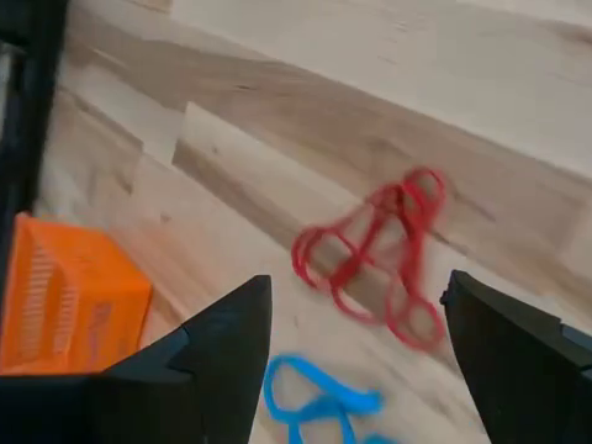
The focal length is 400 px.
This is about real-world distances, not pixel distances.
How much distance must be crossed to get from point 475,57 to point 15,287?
1.173ft

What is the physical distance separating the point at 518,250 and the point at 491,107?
55 millimetres

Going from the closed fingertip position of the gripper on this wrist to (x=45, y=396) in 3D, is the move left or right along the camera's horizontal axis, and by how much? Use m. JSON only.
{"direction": "left", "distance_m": 0.041}

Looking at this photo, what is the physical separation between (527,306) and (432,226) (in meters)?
0.084

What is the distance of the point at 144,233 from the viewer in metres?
0.307

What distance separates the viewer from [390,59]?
0.173 m

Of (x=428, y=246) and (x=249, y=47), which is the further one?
(x=249, y=47)

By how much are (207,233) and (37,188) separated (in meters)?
0.291

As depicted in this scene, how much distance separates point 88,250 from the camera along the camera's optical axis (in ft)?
0.985

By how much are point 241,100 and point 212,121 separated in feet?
0.090

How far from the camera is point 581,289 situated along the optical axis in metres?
0.128

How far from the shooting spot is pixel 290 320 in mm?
214

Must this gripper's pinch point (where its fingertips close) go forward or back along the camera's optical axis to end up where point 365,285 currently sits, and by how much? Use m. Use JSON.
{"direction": "forward", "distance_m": 0.075}

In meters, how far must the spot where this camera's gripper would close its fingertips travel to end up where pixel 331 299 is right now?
0.090

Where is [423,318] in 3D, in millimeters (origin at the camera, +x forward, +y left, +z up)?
(165, -54, -41)

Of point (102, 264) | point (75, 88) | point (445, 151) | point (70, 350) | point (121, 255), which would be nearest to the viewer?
point (445, 151)

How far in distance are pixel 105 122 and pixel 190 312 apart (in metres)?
0.182

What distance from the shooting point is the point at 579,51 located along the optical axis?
127 mm

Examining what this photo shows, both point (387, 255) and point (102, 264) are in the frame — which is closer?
point (387, 255)

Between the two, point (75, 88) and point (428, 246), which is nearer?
point (428, 246)

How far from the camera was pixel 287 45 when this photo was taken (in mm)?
212

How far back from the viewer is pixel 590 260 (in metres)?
0.126

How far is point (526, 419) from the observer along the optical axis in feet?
0.222

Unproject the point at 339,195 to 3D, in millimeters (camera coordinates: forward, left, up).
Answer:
(192, -21, 13)

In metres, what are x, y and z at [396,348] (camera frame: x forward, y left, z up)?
(0.173, -0.045, -0.056)

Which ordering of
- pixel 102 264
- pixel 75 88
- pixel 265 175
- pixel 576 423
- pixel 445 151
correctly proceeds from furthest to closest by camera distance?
pixel 75 88
pixel 102 264
pixel 265 175
pixel 445 151
pixel 576 423

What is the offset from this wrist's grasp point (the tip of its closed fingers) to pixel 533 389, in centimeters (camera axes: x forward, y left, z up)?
(-4.3, -2.2, -1.0)
